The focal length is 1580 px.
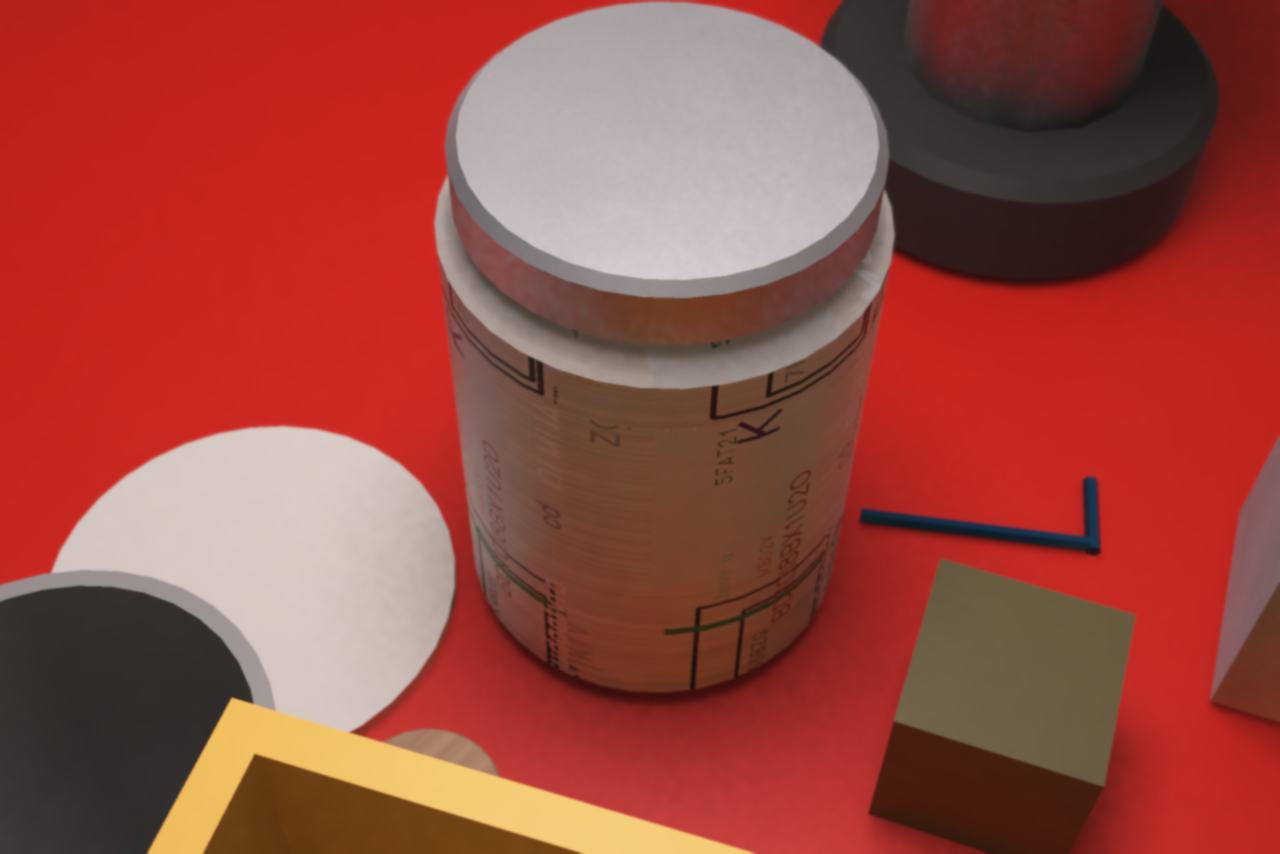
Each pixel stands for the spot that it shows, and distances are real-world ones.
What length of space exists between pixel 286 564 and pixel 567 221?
139 millimetres

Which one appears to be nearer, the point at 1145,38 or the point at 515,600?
the point at 515,600

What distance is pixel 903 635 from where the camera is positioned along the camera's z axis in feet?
1.160

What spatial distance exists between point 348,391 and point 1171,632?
0.204 meters

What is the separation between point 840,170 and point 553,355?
0.057 m

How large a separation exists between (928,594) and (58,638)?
190mm

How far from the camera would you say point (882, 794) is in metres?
0.318

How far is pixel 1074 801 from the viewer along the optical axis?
0.295m

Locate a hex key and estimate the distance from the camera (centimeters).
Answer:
(1004, 532), 36.8 centimeters

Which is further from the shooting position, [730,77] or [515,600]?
[515,600]

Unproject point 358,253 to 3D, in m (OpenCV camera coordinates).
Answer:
(-0.076, -0.047, 0.428)

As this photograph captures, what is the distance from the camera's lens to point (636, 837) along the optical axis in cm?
19.5

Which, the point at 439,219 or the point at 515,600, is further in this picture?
the point at 515,600

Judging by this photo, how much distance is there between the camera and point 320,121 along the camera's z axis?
46.2 cm

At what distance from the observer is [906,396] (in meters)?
0.398

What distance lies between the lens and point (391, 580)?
35.6 centimetres

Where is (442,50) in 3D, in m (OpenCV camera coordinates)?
(-0.060, -0.115, 0.484)

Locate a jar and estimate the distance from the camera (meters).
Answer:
[661, 333], 0.255 meters

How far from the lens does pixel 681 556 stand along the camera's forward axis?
0.298 m
